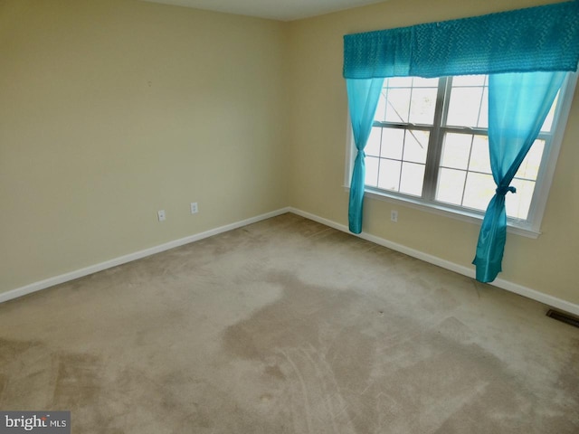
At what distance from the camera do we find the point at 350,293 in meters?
2.72

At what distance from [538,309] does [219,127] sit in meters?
3.29

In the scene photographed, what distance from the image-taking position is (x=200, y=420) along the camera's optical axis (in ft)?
5.42

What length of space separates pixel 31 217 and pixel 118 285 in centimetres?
85

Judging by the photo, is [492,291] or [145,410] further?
[492,291]

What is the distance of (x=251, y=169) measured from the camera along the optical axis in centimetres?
400

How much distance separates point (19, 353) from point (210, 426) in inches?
55.2

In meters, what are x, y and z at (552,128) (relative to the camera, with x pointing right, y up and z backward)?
(1.82, 0.61, -2.28)

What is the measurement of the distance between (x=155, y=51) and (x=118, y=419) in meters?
2.81

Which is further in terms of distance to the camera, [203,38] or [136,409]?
[203,38]

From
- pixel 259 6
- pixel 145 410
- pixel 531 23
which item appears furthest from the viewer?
pixel 259 6

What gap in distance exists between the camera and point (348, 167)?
12.0 feet

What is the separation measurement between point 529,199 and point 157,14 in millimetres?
3397

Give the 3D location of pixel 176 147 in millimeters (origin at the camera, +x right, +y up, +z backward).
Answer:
(-1125, 691, -3299)

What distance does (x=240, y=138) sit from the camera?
3775 mm

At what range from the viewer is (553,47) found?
6.78 ft

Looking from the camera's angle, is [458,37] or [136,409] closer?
[136,409]

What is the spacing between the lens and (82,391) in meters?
1.81

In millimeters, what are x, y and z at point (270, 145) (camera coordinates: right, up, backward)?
(-231, 894, -4105)

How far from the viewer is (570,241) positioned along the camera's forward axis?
7.72 feet

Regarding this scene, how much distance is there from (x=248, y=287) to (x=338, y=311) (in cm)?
80

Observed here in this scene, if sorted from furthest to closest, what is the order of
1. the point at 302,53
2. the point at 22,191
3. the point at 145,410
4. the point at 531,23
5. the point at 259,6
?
the point at 302,53, the point at 259,6, the point at 22,191, the point at 531,23, the point at 145,410

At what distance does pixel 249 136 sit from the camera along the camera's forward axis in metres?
3.85
